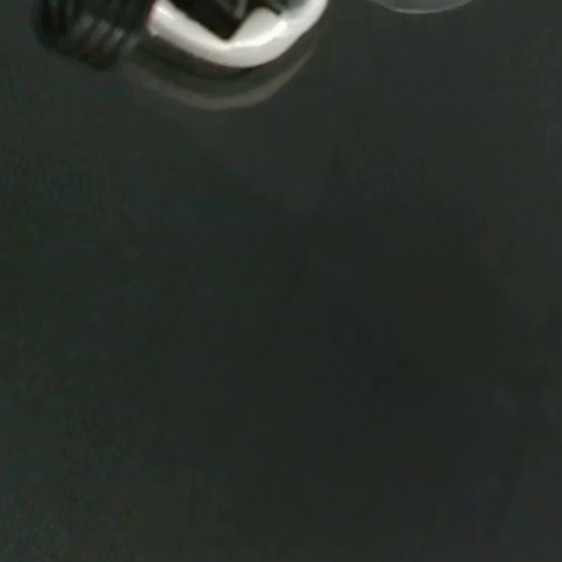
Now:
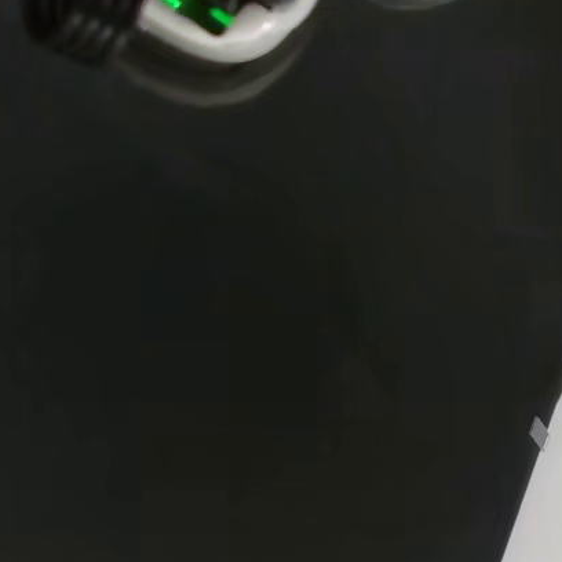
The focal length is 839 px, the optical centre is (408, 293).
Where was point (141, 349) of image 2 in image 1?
[257, 374]
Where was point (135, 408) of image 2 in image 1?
[260, 434]
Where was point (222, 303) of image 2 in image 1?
[333, 321]
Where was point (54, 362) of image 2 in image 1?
[174, 396]
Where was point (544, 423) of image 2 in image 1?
out of view
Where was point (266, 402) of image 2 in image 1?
[392, 418]
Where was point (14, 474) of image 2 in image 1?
[148, 510]
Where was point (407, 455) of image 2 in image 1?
[551, 462]
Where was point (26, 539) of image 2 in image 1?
out of view
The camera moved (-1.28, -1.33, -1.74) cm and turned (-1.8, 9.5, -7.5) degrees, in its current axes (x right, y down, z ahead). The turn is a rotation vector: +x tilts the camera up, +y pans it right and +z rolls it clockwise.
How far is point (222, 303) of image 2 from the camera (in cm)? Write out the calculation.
Same point in image 1: (333, 321)
Lens distortion: small
Corrected for the turn = (333, 321) rotated by (1.8, -9.5, 7.5) degrees = (188, 275)
Shift in x = 188 − 222 = -34 px
Pixels from centre = 188 − 408 = -220 px
Depth = (focal length × move right − pixels from centre × move ahead) ÷ shift = (839 × (-1.28) − (-220) × (-1.74)) ÷ (-34) = (-1073.92 − 382.8) ÷ (-34) = -1456.72 ÷ (-34) = 42.8 cm
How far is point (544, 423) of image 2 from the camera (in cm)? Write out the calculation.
Same point in image 1: out of view, so can't triangulate
Depth ≈ 81.9 cm
